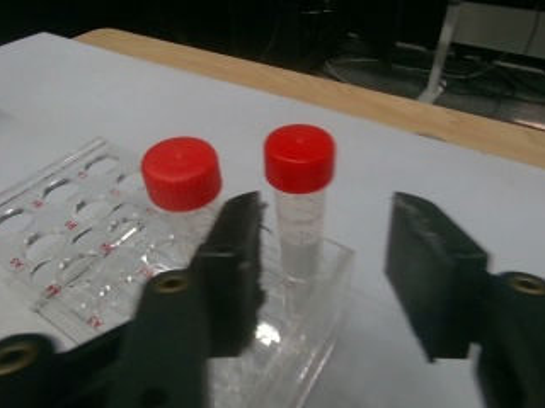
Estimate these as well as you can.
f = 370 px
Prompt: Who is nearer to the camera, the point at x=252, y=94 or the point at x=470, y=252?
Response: The point at x=470, y=252.

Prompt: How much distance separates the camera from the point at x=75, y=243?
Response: 157 millimeters.

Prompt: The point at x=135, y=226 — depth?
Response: 163 millimeters.

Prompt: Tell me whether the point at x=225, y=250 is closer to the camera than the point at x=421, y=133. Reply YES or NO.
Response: YES.

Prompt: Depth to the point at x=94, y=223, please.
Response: 165 millimeters.

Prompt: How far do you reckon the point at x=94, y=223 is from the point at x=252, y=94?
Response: 262 millimeters.

